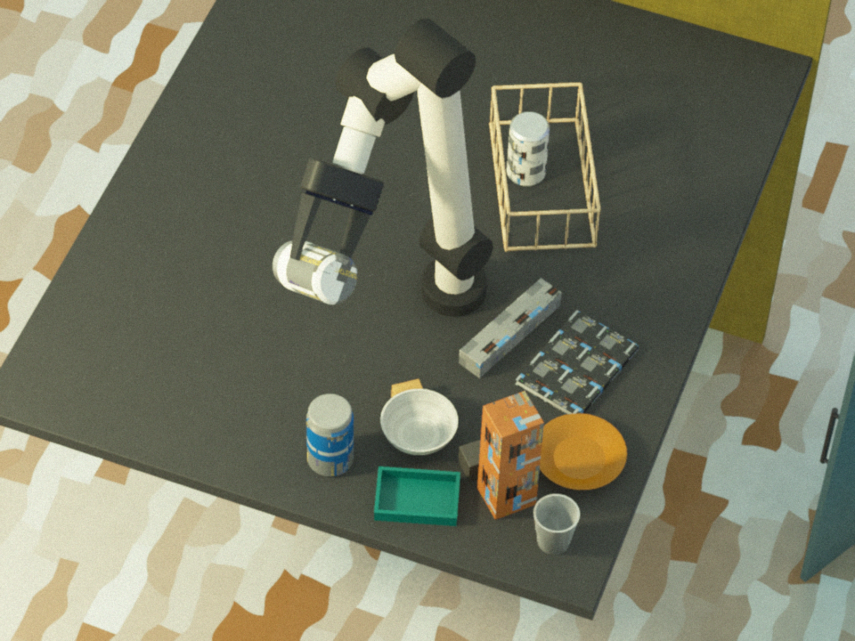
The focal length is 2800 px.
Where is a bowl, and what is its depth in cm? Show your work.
Pixel: (419, 421)
Edges: (381, 421), (457, 421)
Span in the image = 457 - 381 = 76 px
Actual span ≈ 11.9 cm
Depth = focal length * actual span / span in the image = 2800 * 11.9 / 76 = 438.4 cm
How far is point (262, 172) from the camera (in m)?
4.741
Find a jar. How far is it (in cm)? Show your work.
Pixel: (316, 272)
Edges: (306, 295), (323, 248)
Span in the image = sqrt((323 - 306)^2 + (295 - 248)^2) = 50 px
Actual span ≈ 7.4 cm
Depth = focal length * actual span / span in the image = 2800 * 7.4 / 50 = 414.4 cm
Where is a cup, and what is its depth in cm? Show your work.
Pixel: (555, 523)
Edges: (556, 494), (556, 554)
Span in the image = 554 - 494 = 60 px
Actual span ≈ 9.1 cm
Depth = focal length * actual span / span in the image = 2800 * 9.1 / 60 = 424.7 cm
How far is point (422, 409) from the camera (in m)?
4.432
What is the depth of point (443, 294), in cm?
454.6
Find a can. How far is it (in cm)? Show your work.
Pixel: (527, 149)
Edges: (509, 147), (547, 150)
Span in the image = sqrt((547 - 509)^2 + (150 - 147)^2) = 38 px
Actual span ≈ 6.4 cm
Depth = focal length * actual span / span in the image = 2800 * 6.4 / 38 = 471.6 cm
